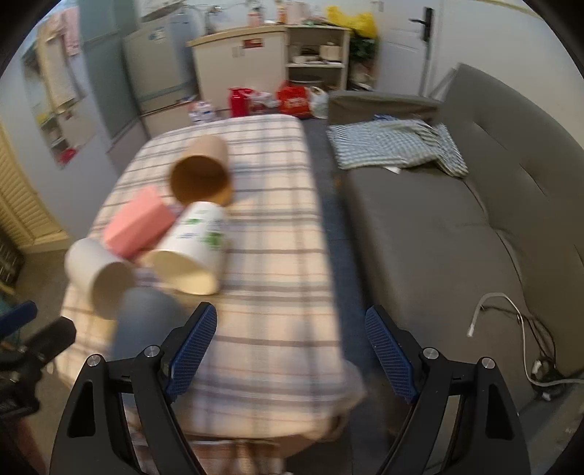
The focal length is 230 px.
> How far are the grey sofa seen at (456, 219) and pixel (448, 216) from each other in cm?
They're about 3.4cm apart.
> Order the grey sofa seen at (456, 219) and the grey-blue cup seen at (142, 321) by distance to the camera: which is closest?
It's the grey-blue cup.
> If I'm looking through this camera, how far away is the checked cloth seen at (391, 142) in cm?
The checked cloth seen at (391, 142) sits about 70.8cm away.
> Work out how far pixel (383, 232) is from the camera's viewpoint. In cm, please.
Its depth is about 52.7cm.
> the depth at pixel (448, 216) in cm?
Around 54.5cm.
